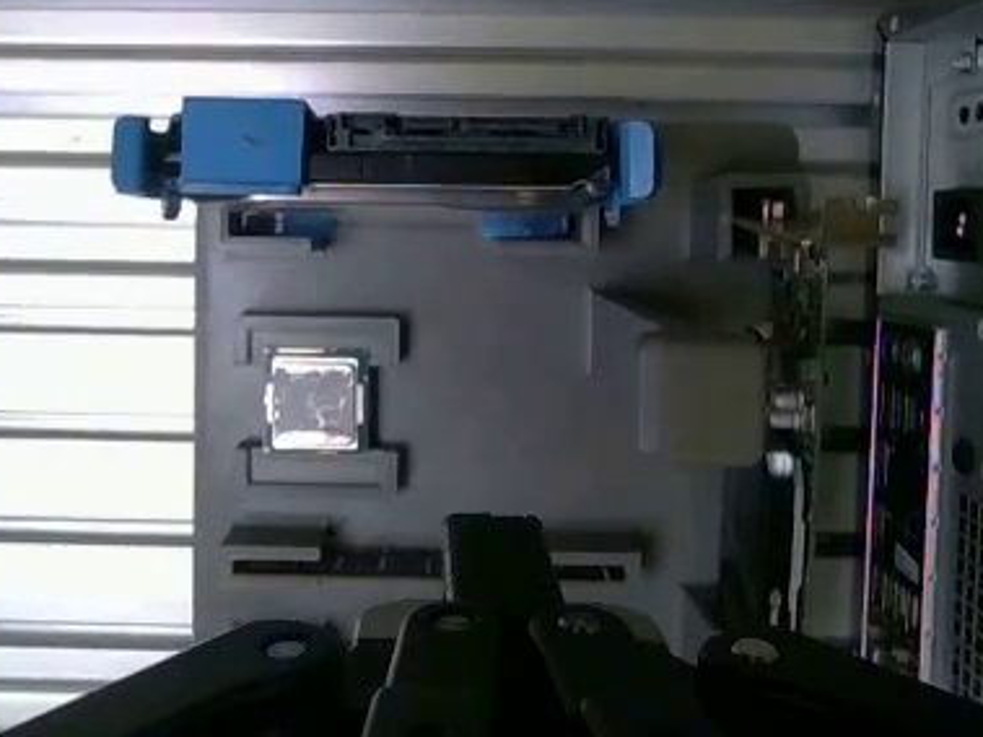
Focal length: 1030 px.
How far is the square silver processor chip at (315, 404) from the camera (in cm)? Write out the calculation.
True size ≈ 3.4 cm
Edge pixels: (315, 354), (315, 450)
Size in the image = 450 - 354 = 96 px
Distance = focal length × true size / size in the image = 1030 × 3.4 / 96 = 36.5 cm
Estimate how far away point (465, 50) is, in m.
0.375
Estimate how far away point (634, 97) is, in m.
0.374
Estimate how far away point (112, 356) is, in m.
0.378
